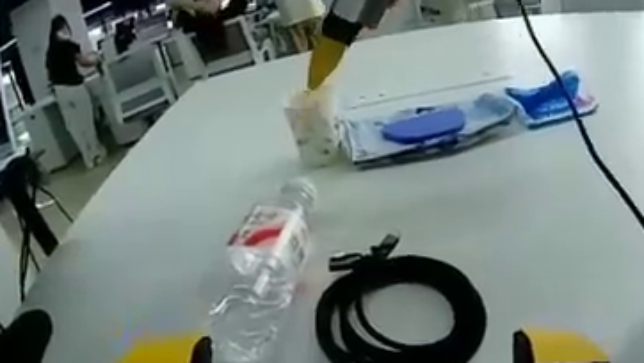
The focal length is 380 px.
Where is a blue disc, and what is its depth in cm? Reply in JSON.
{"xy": [440, 123], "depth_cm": 45.9}
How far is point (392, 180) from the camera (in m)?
0.389
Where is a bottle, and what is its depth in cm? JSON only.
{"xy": [269, 246], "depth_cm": 24.7}
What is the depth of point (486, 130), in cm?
41.8
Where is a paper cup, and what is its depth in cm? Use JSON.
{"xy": [308, 109], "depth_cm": 40.3}
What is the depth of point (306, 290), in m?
0.274
